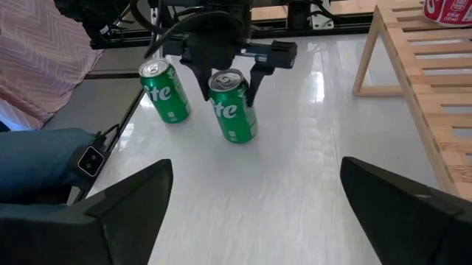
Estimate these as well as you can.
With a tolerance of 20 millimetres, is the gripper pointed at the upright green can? No
